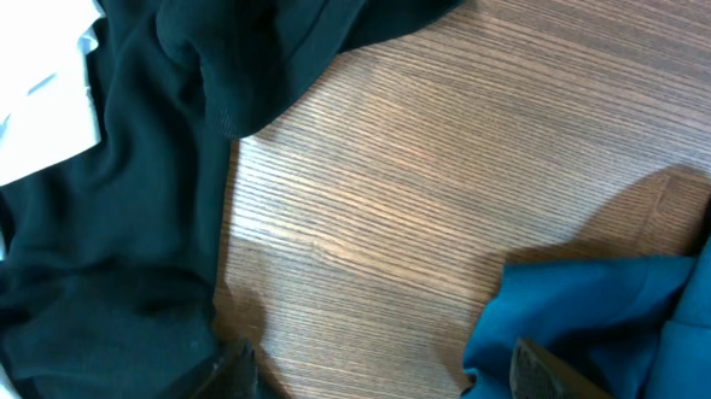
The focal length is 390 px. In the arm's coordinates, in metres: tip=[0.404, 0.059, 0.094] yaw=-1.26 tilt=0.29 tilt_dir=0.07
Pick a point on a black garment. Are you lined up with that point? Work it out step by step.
Black garment: at (205, 64)
Where the gripper would land: (370, 248)
Gap right in the picture ≈ -0.061 m
Gap up in the picture ≈ 0.079 m
Picture right, in the arm's axes = (cos(yaw), sin(yaw)) = (cos(-1.26), sin(-1.26)) = (0.306, -0.952)
Picture up, in the arm's axes = (-sin(yaw), cos(yaw)) = (0.952, 0.306)
Move = gap right × picture right + gap up × picture up = -0.061 × (0.306, -0.952) + 0.079 × (0.952, 0.306) = (0.057, 0.082) m
Target = tip + move = (0.404, 0.059) + (0.057, 0.082) = (0.461, 0.141) m
Length of the move = √(0.057² + 0.082²) = 0.100 m
Lined up (within 0.02 m)? 0.100 ≥ 0.02, so no
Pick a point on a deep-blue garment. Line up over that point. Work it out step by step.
Deep-blue garment: at (656, 323)
Where the gripper would land: (370, 248)
Gap right in the picture ≈ 0.147 m
Gap up in the picture ≈ -0.038 m
Picture right, in the arm's axes = (cos(yaw), sin(yaw)) = (cos(-1.26), sin(-1.26)) = (0.306, -0.952)
Picture up, in the arm's axes = (-sin(yaw), cos(yaw)) = (0.952, 0.306)
Move = gap right × picture right + gap up × picture up = 0.147 × (0.306, -0.952) + (-0.038) × (0.952, 0.306) = (0.009, -0.152) m
Target = tip + move = (0.404, 0.059) + (0.009, -0.152) = (0.413, -0.093) m
Length of the move = √(0.009² + (-0.152)²) = 0.152 m
Lined up before moving (within 0.02 m)? 0.152 ≥ 0.02, so no
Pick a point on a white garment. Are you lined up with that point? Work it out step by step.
White garment: at (50, 125)
Where the gripper would land: (370, 248)
Gap right in the picture ≈ -0.136 m
Gap up in the picture ≈ 0.058 m
Picture right, in the arm's axes = (cos(yaw), sin(yaw)) = (cos(-1.26), sin(-1.26)) = (0.306, -0.952)
Picture up, in the arm's axes = (-sin(yaw), cos(yaw)) = (0.952, 0.306)
Move = gap right × picture right + gap up × picture up = -0.136 × (0.306, -0.952) + 0.058 × (0.952, 0.306) = (0.014, 0.147) m
Target = tip + move = (0.404, 0.059) + (0.014, 0.147) = (0.418, 0.206) m
Length of the move = √(0.014² + 0.147²) = 0.148 m
Lined up (within 0.02 m)? 0.148 ≥ 0.02, so no
